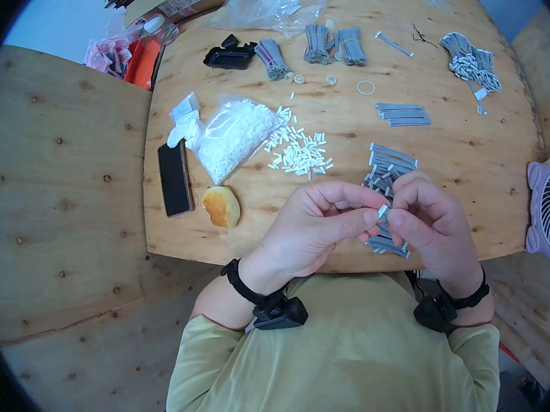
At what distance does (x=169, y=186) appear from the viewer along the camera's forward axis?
1.364ft

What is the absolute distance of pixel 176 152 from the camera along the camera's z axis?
0.402 meters

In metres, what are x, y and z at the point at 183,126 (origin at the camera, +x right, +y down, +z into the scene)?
(-0.193, -0.163, 0.390)

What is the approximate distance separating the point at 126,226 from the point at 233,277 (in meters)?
0.370

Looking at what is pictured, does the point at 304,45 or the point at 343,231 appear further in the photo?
the point at 304,45

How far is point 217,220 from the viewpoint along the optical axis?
1.176 feet

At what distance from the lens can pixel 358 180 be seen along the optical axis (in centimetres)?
32.7

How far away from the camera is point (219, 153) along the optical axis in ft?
1.142

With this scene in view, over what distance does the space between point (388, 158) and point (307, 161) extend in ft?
0.455

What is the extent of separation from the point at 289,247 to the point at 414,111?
326mm

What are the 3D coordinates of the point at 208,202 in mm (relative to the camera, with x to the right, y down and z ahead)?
(-115, -5, 355)

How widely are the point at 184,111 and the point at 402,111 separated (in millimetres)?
437

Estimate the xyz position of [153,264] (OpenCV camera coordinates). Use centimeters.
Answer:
(-33.1, 16.0, 49.1)

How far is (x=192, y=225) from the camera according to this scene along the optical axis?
420mm

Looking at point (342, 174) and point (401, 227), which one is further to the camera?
point (342, 174)

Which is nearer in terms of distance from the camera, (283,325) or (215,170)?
(283,325)

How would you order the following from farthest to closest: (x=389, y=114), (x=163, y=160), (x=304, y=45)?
(x=163, y=160), (x=304, y=45), (x=389, y=114)

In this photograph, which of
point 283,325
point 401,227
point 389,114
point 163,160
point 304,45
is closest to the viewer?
point 401,227

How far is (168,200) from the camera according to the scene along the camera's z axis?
419 millimetres

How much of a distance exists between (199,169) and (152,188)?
0.485 feet

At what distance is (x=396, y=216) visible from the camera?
0.153 metres

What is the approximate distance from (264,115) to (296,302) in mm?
290

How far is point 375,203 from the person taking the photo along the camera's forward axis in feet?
0.537
